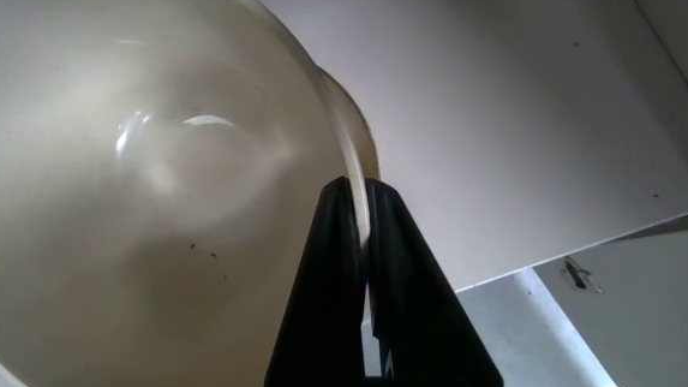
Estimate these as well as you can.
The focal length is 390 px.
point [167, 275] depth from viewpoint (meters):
0.169
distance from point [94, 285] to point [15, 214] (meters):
0.040
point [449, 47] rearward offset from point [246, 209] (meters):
0.034
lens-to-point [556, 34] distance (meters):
0.200
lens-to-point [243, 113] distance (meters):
0.171
